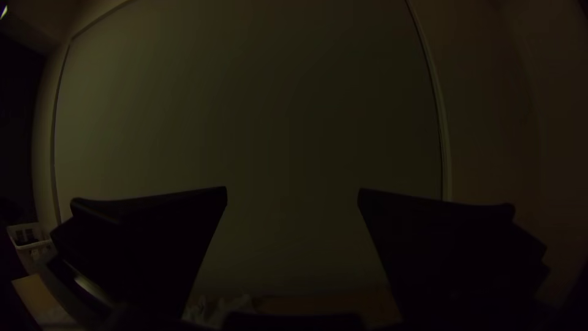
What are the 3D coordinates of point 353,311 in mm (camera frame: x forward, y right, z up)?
(380, 150, -428)

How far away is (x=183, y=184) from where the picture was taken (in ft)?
1.837

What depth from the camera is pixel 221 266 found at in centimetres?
52.4

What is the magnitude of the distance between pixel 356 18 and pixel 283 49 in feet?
0.951

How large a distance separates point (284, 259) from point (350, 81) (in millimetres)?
556

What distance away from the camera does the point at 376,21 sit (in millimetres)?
627

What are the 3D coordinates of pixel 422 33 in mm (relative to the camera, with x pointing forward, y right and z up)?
(596, 478, 393)

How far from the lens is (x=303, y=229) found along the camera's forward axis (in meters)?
0.543

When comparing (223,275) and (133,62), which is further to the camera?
(133,62)

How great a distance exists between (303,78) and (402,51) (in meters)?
0.371

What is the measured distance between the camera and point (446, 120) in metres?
0.559

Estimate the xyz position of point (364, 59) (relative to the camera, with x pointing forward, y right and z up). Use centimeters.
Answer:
(60.6, 22.5, 25.6)

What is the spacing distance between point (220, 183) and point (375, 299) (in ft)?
1.781

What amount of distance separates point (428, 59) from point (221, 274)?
988mm

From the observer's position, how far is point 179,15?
25.09 inches

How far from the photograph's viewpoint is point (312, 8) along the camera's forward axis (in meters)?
0.631

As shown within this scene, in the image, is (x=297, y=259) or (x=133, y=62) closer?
(x=297, y=259)

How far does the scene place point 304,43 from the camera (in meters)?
0.612

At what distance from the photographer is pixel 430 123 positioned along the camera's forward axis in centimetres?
58.2

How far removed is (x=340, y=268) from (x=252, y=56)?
69.3 centimetres
